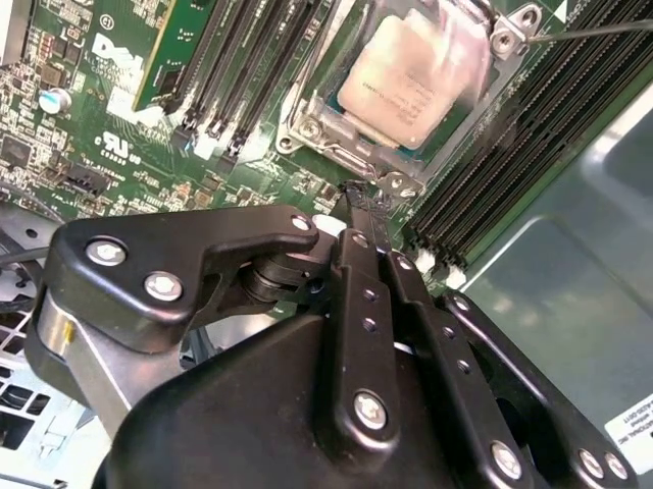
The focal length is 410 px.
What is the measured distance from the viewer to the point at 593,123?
179 millimetres

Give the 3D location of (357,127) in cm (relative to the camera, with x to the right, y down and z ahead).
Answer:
(1.4, -4.9, 17.2)

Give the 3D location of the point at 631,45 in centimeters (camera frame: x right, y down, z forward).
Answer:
(12.3, -7.9, 16.1)

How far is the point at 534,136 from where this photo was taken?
0.180 meters

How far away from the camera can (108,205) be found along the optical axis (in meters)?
0.196

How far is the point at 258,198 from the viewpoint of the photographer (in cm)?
19.6

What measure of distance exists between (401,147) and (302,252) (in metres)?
0.088

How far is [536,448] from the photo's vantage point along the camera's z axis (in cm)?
8.9

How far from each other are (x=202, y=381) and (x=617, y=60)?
7.77 inches

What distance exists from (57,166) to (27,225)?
0.054 meters

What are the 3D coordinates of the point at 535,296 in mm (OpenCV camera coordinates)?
(92, 24, 176)

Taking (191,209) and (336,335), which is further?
(191,209)

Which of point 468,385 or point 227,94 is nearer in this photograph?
point 468,385

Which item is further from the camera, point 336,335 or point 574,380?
point 574,380

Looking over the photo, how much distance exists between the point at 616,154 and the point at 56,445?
284 millimetres

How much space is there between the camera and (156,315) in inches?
2.58

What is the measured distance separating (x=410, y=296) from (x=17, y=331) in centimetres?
21.7

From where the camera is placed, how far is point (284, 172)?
189 mm

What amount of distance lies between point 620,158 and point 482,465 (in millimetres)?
165

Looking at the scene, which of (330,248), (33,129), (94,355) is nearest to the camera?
(94,355)

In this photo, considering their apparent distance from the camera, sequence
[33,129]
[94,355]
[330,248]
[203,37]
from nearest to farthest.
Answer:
[94,355]
[330,248]
[203,37]
[33,129]

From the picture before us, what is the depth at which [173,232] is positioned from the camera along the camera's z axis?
8.4 centimetres

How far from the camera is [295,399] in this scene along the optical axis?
0.066 m
